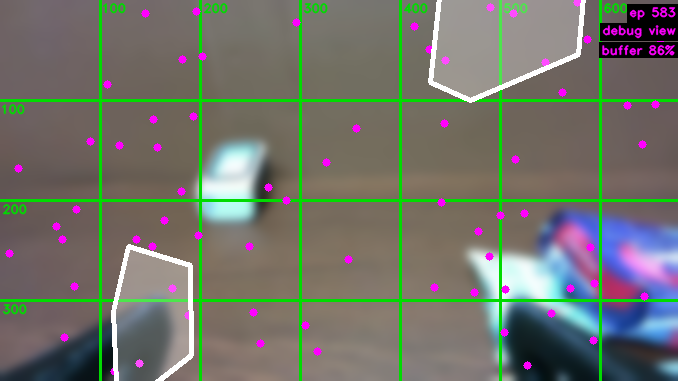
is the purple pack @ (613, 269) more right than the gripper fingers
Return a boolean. True
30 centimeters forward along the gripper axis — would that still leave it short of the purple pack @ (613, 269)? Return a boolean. False
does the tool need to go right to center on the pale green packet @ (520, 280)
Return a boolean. True
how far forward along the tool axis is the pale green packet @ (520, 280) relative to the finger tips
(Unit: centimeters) About 18.2 centimeters
